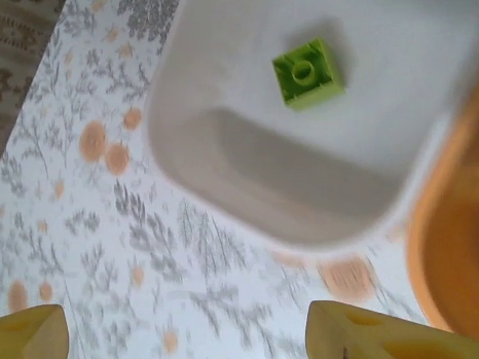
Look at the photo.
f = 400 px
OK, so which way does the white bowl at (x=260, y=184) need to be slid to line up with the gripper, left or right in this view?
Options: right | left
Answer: left
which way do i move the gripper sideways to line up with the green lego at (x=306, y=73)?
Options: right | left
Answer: right
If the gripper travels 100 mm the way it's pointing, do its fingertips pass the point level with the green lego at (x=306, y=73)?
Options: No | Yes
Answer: No
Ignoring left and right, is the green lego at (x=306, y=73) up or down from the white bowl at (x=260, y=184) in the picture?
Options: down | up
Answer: up
